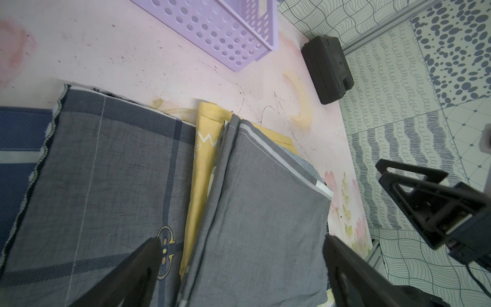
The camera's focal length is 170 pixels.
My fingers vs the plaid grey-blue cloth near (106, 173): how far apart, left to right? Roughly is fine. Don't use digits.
twelve centimetres left
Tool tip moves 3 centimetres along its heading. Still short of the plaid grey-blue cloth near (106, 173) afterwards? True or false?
true
